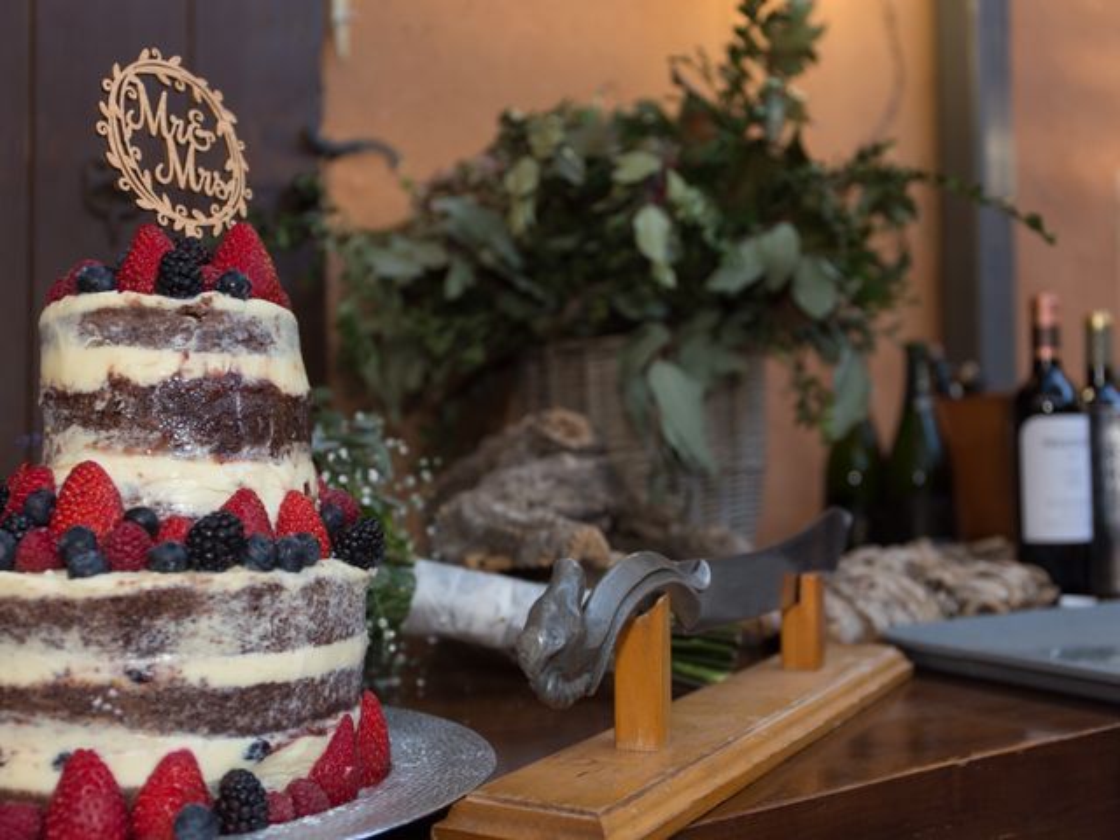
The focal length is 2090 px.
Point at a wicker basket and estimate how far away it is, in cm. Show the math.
Position in the image: (632, 455)
Edges: (525, 361), (762, 478)
Size in the image = sqrt((762 - 525)**2 + (478 - 361)**2) = 264 px
Real size ~ 27.6 cm
Distance = focal length * real size / size in the image = 2090 * 27.6 / 264 = 218.5 cm
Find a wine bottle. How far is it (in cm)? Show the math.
Position in the image: (1054, 462)
Edges: (1040, 294), (1064, 588)
Size in the image = sqrt((1064 - 1040)**2 + (588 - 294)**2) = 295 px
Real size ~ 30.7 cm
Distance = focal length * real size / size in the image = 2090 * 30.7 / 295 = 217.5 cm
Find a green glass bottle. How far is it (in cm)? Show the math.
Position in the image: (917, 464)
Edges: (917, 342), (917, 536)
Size in the image = 536 - 342 = 194 px
Real size ~ 24.1 cm
Distance = focal length * real size / size in the image = 2090 * 24.1 / 194 = 259.6 cm
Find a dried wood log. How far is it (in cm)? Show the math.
Position in the image: (928, 585)
Edges: (825, 599), (1045, 573)
Size in the image = sqrt((1045 - 825)**2 + (599 - 573)**2) = 222 px
Real size ~ 21.6 cm
Distance = focal length * real size / size in the image = 2090 * 21.6 / 222 = 203.4 cm
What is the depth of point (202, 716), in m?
1.348
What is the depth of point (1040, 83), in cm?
305.2
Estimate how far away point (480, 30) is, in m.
2.377
